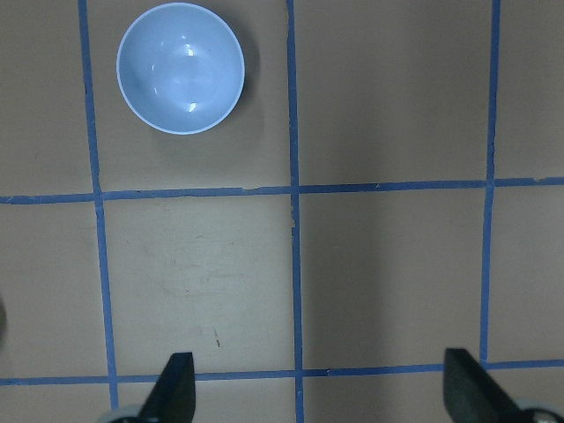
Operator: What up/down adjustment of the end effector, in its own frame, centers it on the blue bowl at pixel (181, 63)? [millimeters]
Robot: The gripper should go 194 mm up.
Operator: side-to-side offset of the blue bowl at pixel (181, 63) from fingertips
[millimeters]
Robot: Should be 135 mm left.
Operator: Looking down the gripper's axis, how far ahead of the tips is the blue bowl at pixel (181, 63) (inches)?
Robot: 13.3 in from the fingertips.
